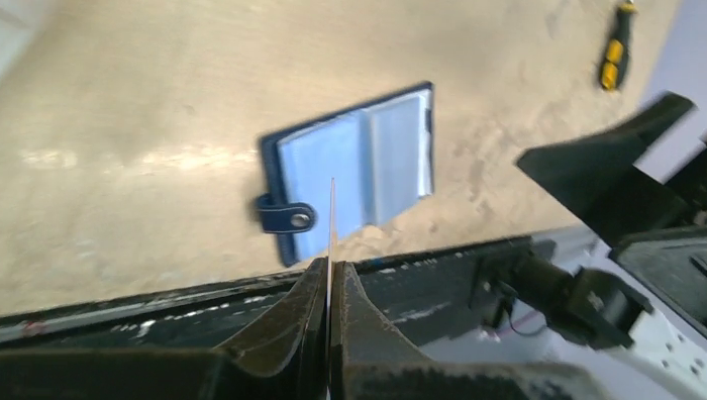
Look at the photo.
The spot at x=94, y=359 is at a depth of 0.033 meters.
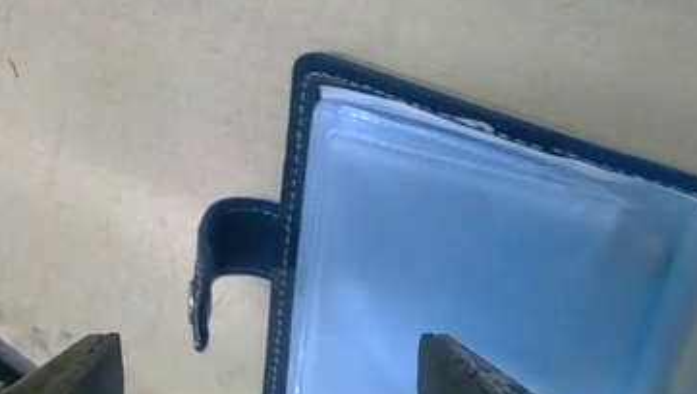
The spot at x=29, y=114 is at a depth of 0.252 meters.
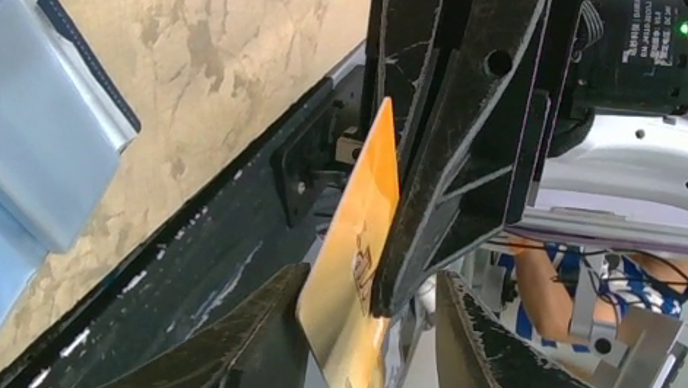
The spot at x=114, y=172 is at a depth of 0.325 meters.
